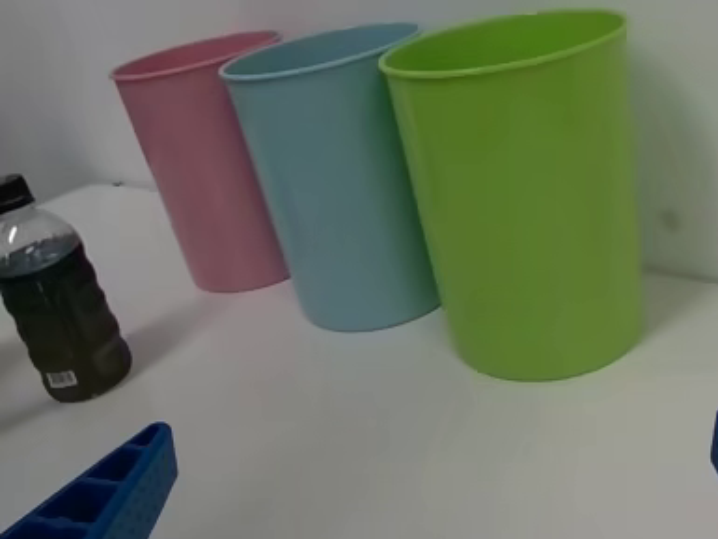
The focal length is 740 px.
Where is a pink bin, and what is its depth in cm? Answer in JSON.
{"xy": [187, 131], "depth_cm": 64.2}
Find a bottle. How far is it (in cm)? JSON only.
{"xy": [60, 308], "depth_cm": 55.3}
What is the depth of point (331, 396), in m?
0.534
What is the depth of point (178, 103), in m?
0.631
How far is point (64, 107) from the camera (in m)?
1.102
